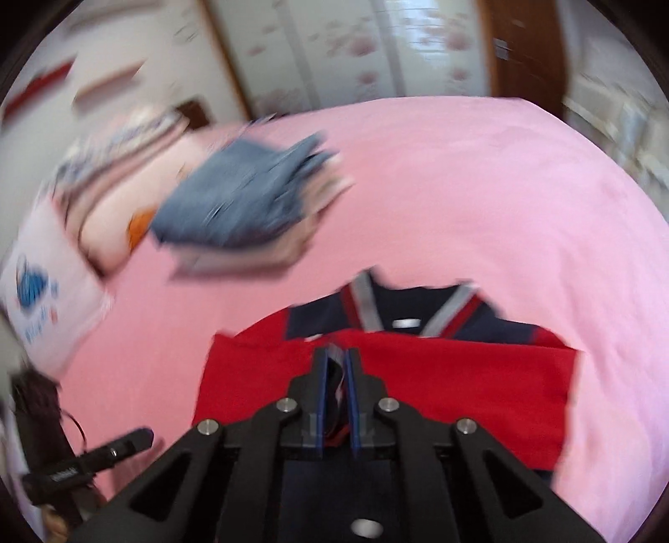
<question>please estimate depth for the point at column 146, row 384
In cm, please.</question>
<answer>27.4</answer>
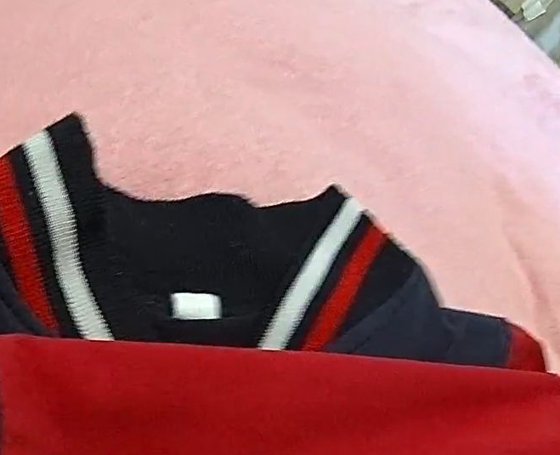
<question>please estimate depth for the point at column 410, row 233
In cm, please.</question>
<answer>24.1</answer>
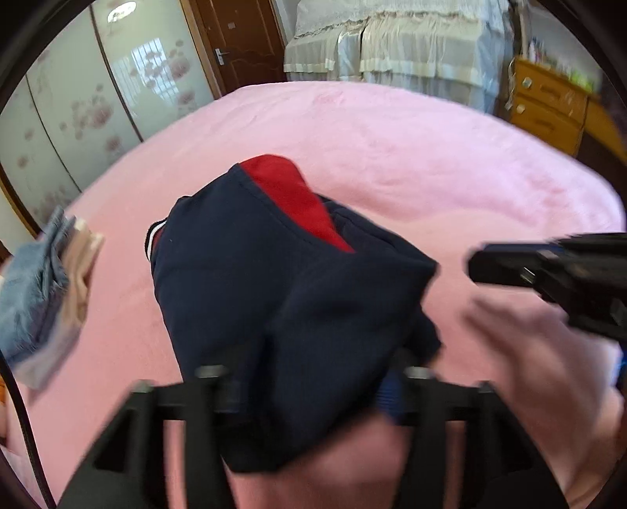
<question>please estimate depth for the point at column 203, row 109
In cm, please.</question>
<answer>83.1</answer>
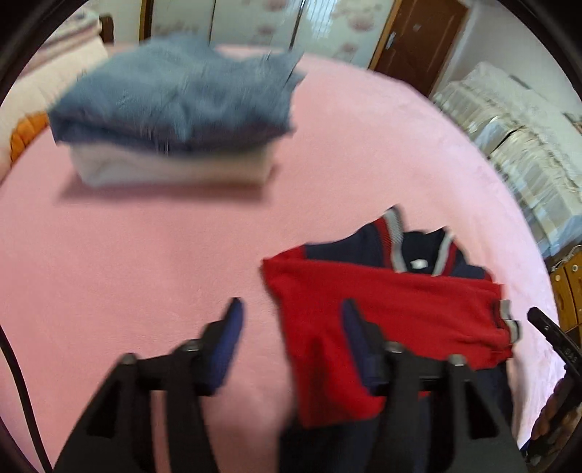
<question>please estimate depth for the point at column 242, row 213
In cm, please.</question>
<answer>20.3</answer>
